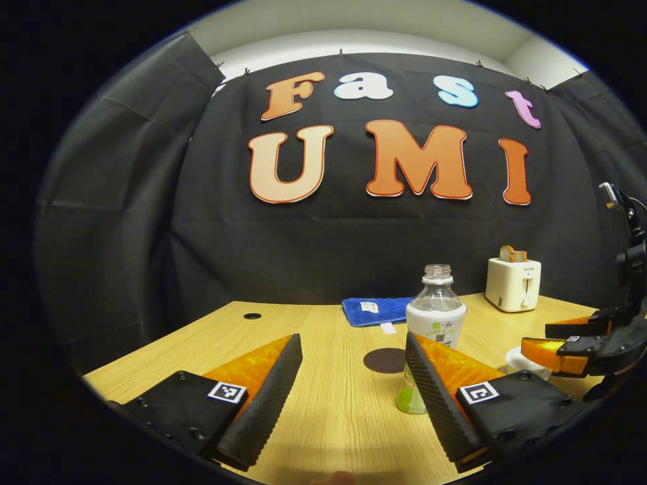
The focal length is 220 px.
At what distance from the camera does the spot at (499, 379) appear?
0.053 metres or so.

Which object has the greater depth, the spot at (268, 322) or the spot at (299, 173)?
The spot at (299, 173), it's more distant.

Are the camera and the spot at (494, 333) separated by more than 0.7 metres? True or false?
false

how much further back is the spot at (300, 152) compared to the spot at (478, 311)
0.204 metres more distance.

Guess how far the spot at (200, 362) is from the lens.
0.313 metres or so.

